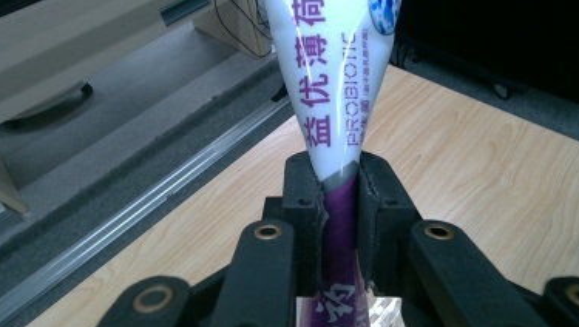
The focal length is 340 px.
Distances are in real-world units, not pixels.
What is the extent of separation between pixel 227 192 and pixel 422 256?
0.373 meters

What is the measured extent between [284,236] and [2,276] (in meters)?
1.411

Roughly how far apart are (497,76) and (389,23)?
1287 mm

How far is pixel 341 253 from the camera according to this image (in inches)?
3.67

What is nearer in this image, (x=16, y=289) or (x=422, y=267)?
(x=422, y=267)

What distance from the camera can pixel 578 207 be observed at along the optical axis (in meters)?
0.344

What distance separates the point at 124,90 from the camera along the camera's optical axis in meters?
1.643

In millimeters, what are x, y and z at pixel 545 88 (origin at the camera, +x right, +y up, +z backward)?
(830, 242, -1049)

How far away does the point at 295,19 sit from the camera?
0.085m

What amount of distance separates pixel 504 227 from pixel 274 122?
3.531 ft

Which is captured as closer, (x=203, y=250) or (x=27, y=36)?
(x=203, y=250)

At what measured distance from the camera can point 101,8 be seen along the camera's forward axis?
1095 millimetres

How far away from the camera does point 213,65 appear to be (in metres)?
1.675

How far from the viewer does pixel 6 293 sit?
41.36 inches

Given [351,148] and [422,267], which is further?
[351,148]

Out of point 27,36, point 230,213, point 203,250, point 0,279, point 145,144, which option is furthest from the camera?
point 145,144

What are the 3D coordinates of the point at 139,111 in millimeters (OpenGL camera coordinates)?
(-671, 232, -1517)

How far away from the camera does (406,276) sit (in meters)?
0.078

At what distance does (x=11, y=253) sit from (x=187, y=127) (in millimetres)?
728

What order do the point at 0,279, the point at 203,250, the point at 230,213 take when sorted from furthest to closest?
the point at 0,279
the point at 230,213
the point at 203,250

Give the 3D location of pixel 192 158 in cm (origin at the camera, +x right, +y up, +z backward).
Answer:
(-37.3, 2.1, -129.9)

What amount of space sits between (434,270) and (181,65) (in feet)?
5.990

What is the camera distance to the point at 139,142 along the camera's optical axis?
1.392m
